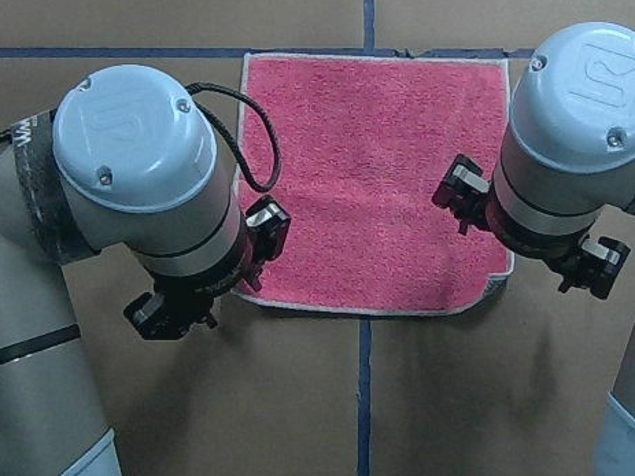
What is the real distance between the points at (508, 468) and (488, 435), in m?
0.03
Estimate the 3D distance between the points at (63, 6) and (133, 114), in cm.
47.8
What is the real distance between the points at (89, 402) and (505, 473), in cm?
37.2
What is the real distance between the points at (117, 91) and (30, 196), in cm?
7.1
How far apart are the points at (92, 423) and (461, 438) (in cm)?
34.7
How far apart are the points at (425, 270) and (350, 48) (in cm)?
22.4
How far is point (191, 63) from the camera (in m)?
0.89
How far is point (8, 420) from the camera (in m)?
0.49
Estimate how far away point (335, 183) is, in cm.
84.8
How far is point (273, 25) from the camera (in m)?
0.90
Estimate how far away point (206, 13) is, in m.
0.91
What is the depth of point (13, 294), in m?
0.50
